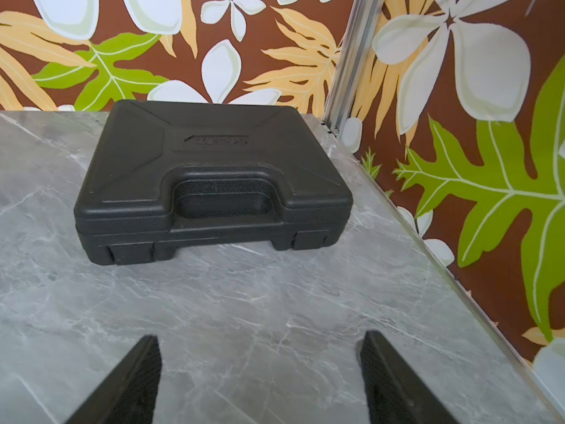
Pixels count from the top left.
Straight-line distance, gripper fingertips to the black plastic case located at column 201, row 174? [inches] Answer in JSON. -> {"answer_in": 7.3}
